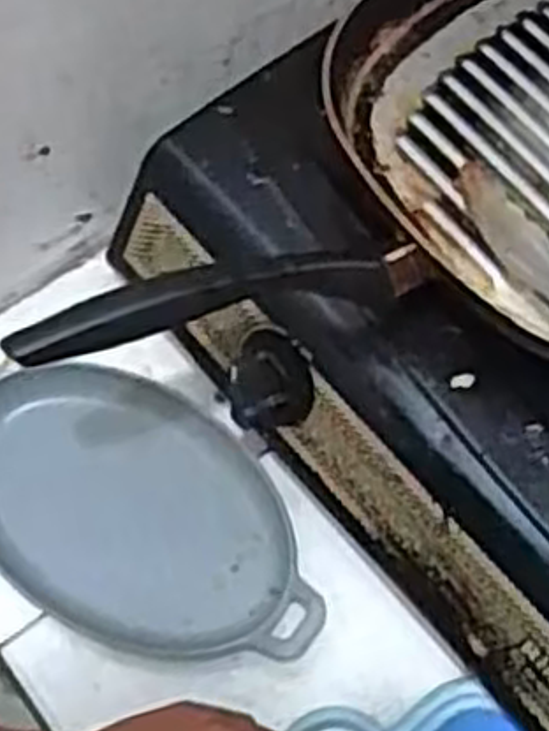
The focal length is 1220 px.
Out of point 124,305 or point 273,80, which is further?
point 273,80

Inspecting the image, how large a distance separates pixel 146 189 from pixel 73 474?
17.1cm

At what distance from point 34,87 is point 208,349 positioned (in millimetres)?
169

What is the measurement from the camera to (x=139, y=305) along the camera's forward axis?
53.3cm

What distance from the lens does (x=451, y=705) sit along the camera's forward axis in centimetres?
64.2

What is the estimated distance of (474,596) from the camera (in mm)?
614

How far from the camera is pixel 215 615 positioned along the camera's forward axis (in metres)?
0.690

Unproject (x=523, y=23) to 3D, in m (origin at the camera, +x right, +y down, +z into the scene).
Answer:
(0.138, -0.190, 0.659)

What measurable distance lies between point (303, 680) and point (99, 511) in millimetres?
151

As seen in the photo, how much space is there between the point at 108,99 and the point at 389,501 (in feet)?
0.883

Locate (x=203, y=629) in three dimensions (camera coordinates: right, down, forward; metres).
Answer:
(-0.038, 0.145, 0.687)

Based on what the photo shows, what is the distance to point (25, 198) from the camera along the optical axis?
2.288ft

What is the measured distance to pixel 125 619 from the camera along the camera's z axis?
69.4cm

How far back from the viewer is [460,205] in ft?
2.034

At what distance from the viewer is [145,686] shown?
0.689m

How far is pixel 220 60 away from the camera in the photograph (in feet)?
2.343

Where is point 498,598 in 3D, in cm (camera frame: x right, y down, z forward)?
(11.2, 11.5, 60.6)

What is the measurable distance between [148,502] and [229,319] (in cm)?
12.0

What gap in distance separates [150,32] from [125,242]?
122 millimetres
